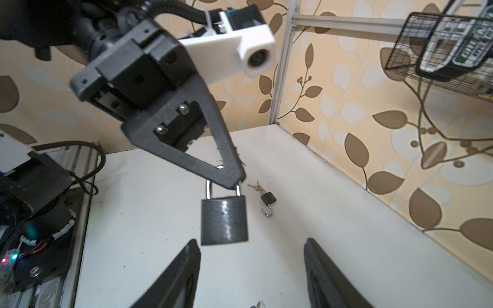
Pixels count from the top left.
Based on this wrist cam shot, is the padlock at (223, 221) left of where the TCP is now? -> yep
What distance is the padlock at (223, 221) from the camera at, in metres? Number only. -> 0.11
